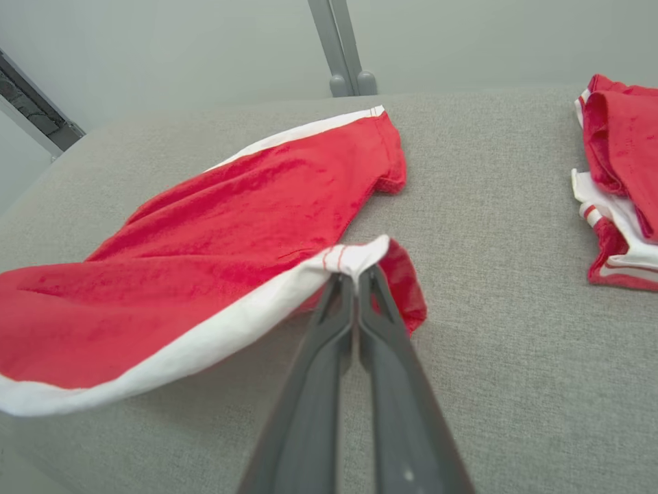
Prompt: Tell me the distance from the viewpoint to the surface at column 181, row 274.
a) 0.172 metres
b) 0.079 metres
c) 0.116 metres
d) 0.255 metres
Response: d

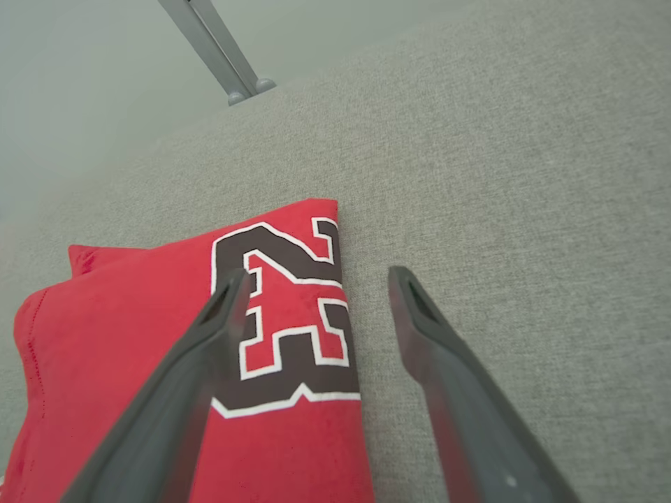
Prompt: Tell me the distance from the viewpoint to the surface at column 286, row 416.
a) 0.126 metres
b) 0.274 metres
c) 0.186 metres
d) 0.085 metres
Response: a

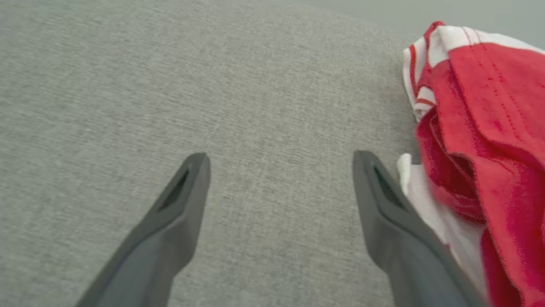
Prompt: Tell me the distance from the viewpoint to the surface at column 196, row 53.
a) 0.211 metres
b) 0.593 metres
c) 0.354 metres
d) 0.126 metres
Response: a

